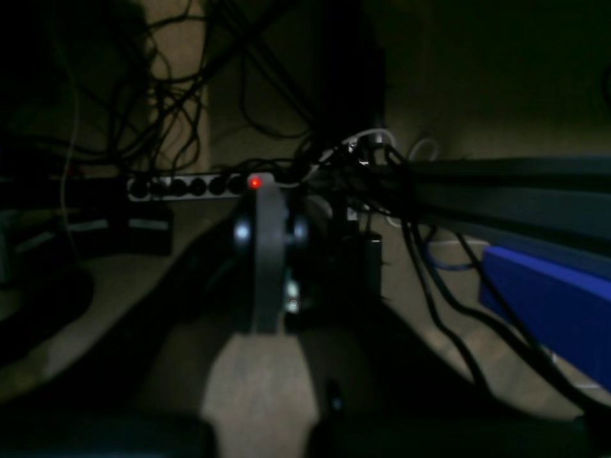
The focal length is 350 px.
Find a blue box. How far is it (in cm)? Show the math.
Pixel: (568, 318)
Edge pixels: (552, 350), (604, 278)
Span in the image = sqrt((604 - 552)^2 + (350 - 278)^2) = 89 px
Real span ≈ 4.2 cm
Depth = focal length * real span / span in the image = 350 * 4.2 / 89 = 16.5 cm
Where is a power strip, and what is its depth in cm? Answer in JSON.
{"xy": [192, 186], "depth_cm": 70.2}
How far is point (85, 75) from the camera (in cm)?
76.7
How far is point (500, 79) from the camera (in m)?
0.772
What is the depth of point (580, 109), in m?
0.773
